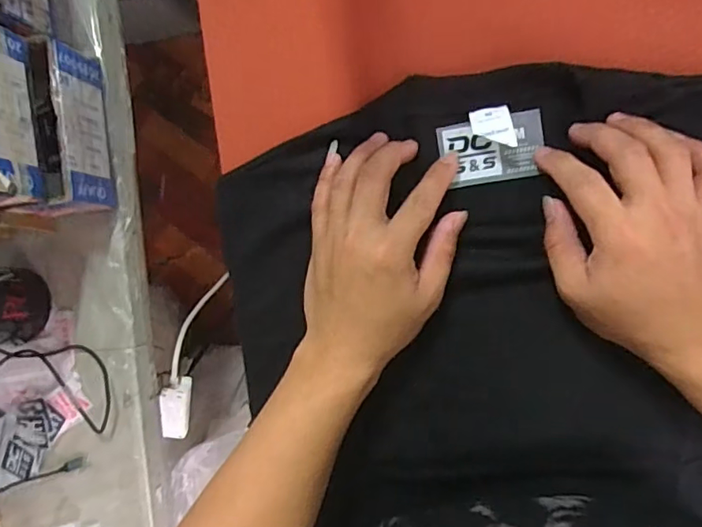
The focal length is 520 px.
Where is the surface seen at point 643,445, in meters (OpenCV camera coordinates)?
(0.198, 0.123, 0.355)

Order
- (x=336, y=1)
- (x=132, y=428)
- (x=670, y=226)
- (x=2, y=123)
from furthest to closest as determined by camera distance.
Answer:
(x=132, y=428) > (x=2, y=123) > (x=336, y=1) > (x=670, y=226)

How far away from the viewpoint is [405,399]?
381 millimetres

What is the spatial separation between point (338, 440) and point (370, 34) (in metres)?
0.283

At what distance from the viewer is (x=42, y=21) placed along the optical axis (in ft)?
1.812

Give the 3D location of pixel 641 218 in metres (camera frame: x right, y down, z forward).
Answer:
(0.165, -0.025, 0.298)

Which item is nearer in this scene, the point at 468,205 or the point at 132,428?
the point at 468,205

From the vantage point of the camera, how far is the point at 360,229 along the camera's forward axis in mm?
330

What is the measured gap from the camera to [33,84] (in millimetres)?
484

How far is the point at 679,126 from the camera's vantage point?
337 millimetres

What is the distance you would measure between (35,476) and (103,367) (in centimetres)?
15.3

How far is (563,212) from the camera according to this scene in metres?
0.334

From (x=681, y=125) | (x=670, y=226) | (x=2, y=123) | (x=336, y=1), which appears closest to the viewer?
(x=670, y=226)

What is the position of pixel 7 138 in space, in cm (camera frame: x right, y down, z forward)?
(-28.8, -10.5, 43.9)

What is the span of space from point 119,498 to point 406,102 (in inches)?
20.26

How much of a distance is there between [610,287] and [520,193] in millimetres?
85

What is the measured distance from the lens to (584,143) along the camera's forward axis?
0.335 metres

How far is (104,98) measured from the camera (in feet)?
1.825

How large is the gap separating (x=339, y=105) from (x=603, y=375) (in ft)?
0.867

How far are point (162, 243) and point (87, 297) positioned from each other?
839 millimetres

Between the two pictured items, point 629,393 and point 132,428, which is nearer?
point 629,393

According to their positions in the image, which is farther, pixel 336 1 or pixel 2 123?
pixel 2 123

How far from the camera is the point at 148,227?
1.358m
